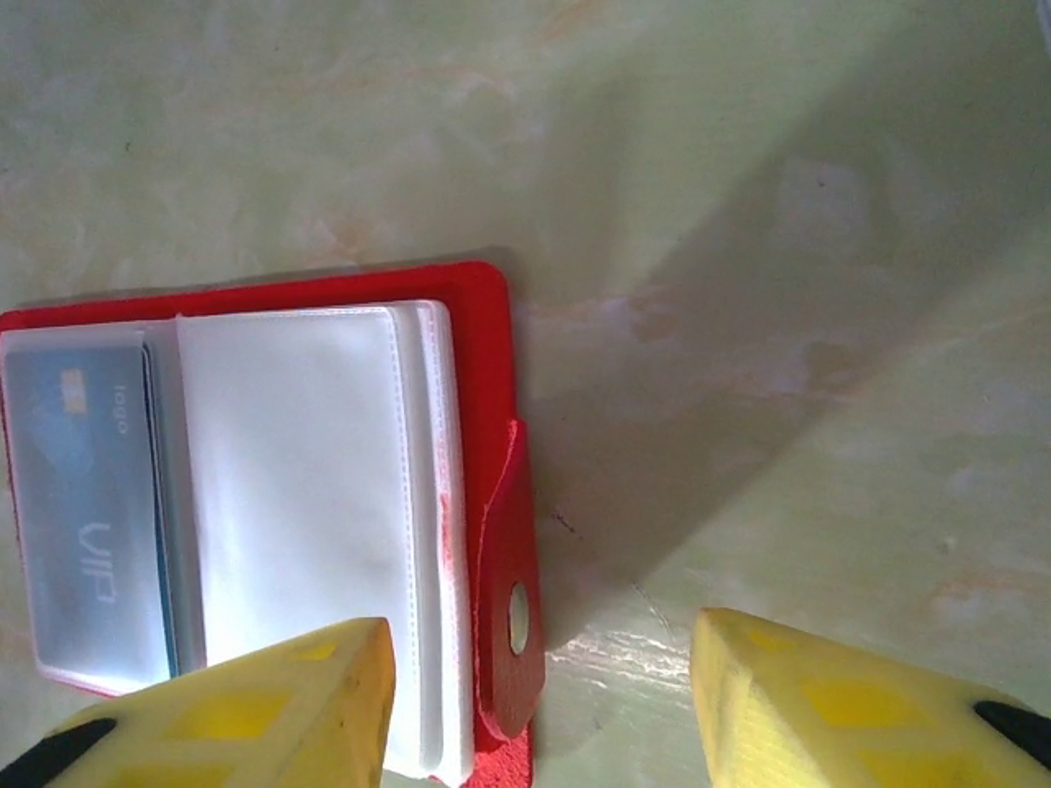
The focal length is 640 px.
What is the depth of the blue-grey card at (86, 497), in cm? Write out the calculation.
Real span ≈ 8.7 cm
Edge pixels: (73, 348), (103, 685)
Span in the image = sqrt((103 - 73)^2 + (685 - 348)^2) = 338 px
Depth = focal length * real span / span in the image = 640 * 8.7 / 338 = 16.5 cm
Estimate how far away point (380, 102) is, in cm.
12.9
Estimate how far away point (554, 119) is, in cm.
11.6
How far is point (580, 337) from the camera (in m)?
0.117
